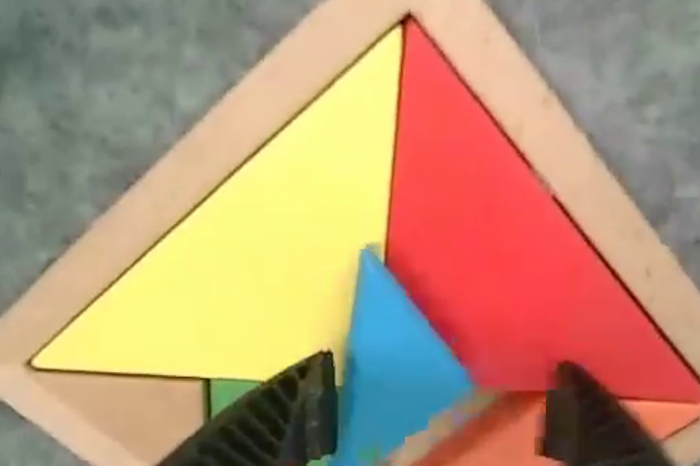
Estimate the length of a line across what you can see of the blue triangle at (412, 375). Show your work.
Actual size ≈ 2.7 cm
Edge pixels: (346, 366), (475, 385)
Apparent size = √((475 − 346)² + (385 − 366)²) = 130 px
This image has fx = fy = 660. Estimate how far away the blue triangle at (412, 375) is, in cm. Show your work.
Depth = focal length × actual size ÷ apparent size = 660 × 2.7 ÷ 130 = 13.7 cm
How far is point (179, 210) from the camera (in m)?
0.130
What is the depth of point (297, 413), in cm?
11.0
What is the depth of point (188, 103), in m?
0.126
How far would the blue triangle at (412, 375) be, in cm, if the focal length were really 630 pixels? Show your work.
Depth = focal length × actual size ÷ apparent size = 630 × 2.7 ÷ 130 = 13.1 cm
